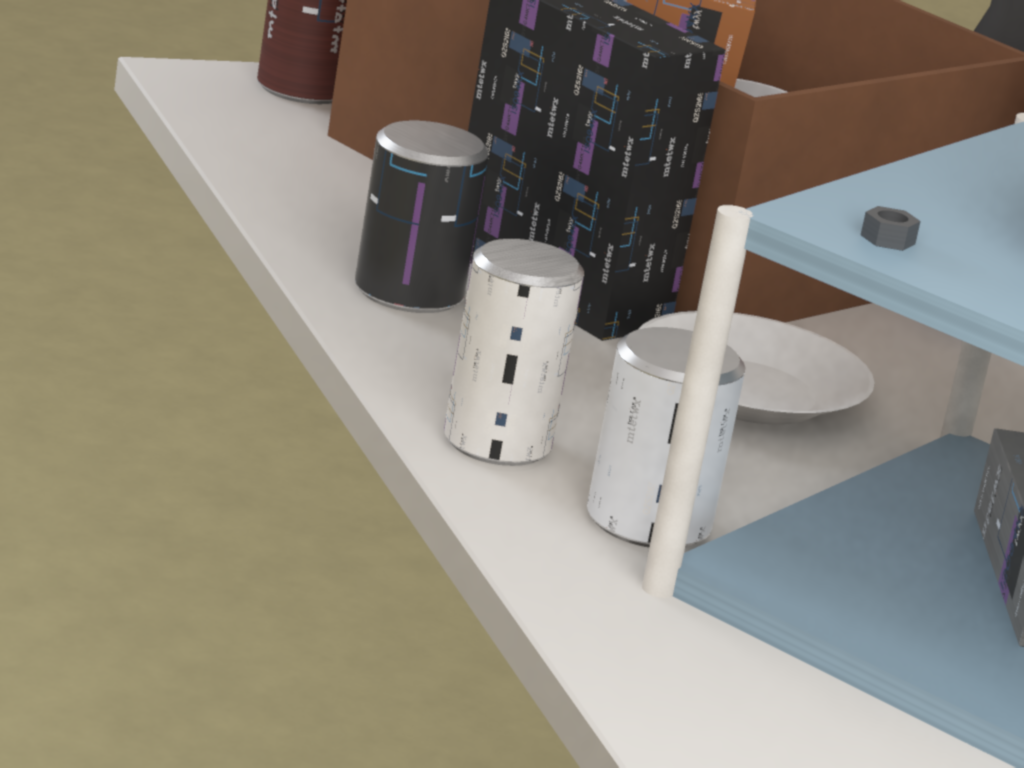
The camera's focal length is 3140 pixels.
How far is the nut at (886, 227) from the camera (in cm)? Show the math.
Physical size ≈ 2.9 cm
Edges: (863, 223), (917, 233)
Size in the image = sqrt((917 - 863)^2 + (233 - 223)^2) = 55 px
Distance = focal length * physical size / size in the image = 3140 * 2.9 / 55 = 165.6 cm
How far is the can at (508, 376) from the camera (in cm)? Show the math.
Physical size ≈ 13.3 cm
Edges: (494, 463), (532, 241)
Size in the image = sqrt((532 - 494)^2 + (463 - 241)^2) = 225 px
Distance = focal length * physical size / size in the image = 3140 * 13.3 / 225 = 185.6 cm
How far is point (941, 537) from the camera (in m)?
1.834
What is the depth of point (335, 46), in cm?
239.8
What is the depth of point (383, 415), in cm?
190.6
